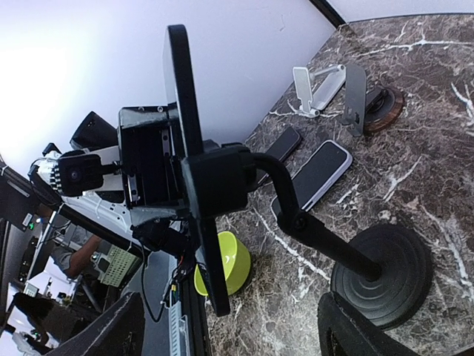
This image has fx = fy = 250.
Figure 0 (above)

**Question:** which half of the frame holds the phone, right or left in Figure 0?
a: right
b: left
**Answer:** a

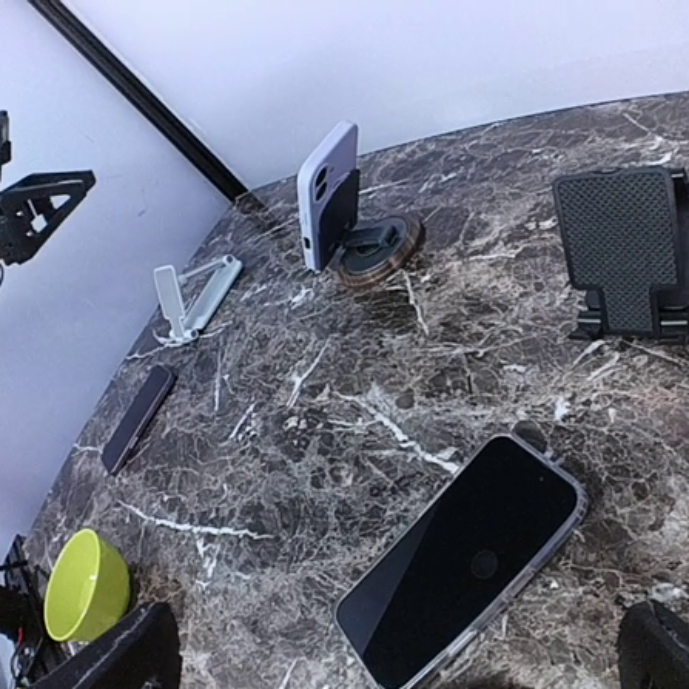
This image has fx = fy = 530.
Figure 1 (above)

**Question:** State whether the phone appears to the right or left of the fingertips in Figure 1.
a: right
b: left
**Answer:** a

